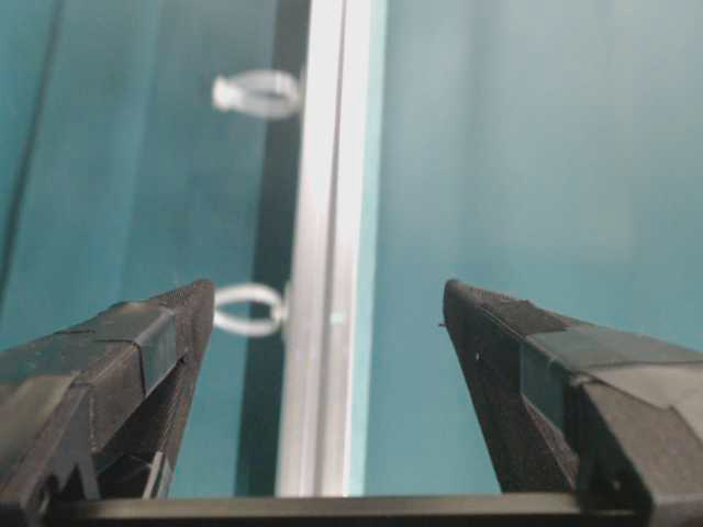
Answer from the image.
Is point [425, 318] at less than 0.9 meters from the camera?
Yes
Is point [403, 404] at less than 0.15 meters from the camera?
No
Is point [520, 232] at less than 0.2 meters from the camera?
No
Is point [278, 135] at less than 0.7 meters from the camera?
Yes
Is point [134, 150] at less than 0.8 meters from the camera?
Yes
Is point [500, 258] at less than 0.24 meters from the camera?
No
